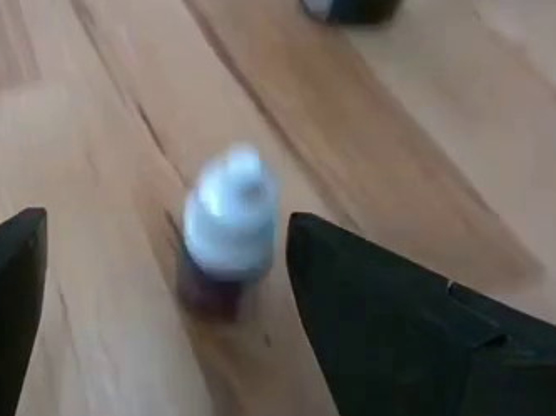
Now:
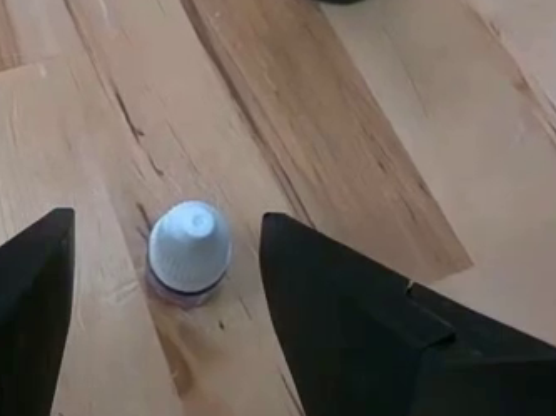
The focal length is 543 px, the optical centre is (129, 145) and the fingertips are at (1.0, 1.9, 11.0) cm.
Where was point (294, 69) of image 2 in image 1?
[321, 86]
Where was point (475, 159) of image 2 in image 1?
[527, 169]
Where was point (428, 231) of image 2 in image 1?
[490, 240]
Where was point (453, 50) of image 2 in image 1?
[482, 69]
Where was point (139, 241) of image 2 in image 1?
[166, 247]
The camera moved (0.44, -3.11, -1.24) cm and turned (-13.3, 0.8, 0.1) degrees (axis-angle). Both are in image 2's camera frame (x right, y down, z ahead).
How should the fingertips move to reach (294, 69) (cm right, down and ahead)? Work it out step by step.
Match in image 1: (321, 86)
Lens distortion: small
With the camera's turn undone = (321, 86) rotated by (13.3, -0.8, -0.1) degrees = (322, -47)
Parallax in y = -47 - 69 = -116 px
Pixels from centre = -47 - 145 = -192 px
Depth = (focal length * move down - pixels from centre * move ahead) / parallax = (543 * (-3.11) - (-192) * (-1.24)) / (-116) = (-1688.73 - 238.08) / (-116) = -1926.81 / (-116) = 16.6 cm
Right of the camera = (x - centre x) * depth / focal length = (294 - 129) * 16.6 / 543 = 5.0 cm
Down from the camera = (y - centre y) * depth / focal length = (69 - 145) * 16.6 / 543 = -2.3 cm
From the fingertips = (right, down, depth) - fingertips = (5.0, -2.3, 16.6) - (1.0, 1.9, 11.0) = (4.0, -4.2, 5.6) cm
Would closing now pinch that exact spot? no
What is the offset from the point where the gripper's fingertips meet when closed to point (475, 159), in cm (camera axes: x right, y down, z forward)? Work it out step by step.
Match in image 1: (527, 169)
Lens distortion: small
With the camera's turn undone = (527, 169) rotated by (13.3, -0.8, -0.1) degrees = (522, 41)
Parallax in y = 41 - 159 = -118 px
Pixels from centre = 41 - 145 = -104 px
Depth = (focal length * move down - pixels from centre * move ahead) / parallax = (543 * (-3.11) - (-104) * (-1.24)) / (-118) = (-1688.73 - 128.96) / (-118) = -1817.69 / (-118) = 15.4 cm
Right of the camera = (x - centre x) * depth / focal length = (475 - 129) * 15.4 / 543 = 9.8 cm
Down from the camera = (y - centre y) * depth / focal length = (159 - 145) * 15.4 / 543 = 0.4 cm
From the fingertips = (right, down, depth) - fingertips = (9.8, 0.4, 15.4) - (1.0, 1.9, 11.0) = (8.8, -1.5, 4.4) cm
Would closing now pinch that exact spot? no
